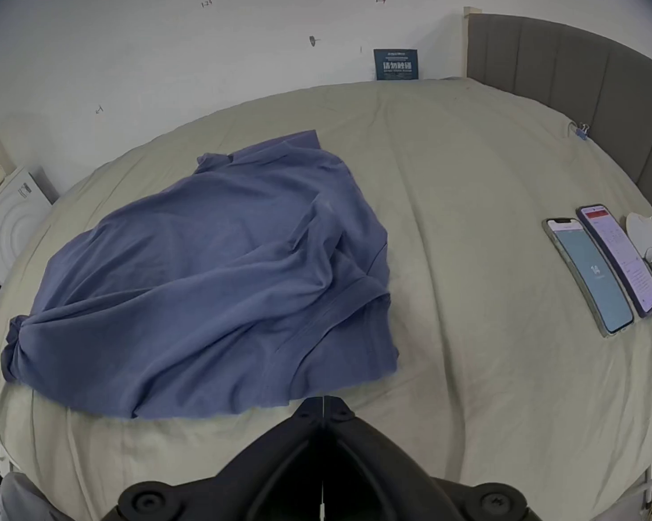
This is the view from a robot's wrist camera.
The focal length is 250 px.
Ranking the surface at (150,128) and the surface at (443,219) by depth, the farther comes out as the surface at (150,128).
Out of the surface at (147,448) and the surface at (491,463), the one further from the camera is the surface at (147,448).
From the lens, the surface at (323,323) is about 6.5 inches away.
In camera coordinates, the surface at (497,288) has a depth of 7.0 inches.
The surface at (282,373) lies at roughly 5.9 inches from the camera.
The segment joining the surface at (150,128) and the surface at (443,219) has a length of 48.5 inches.
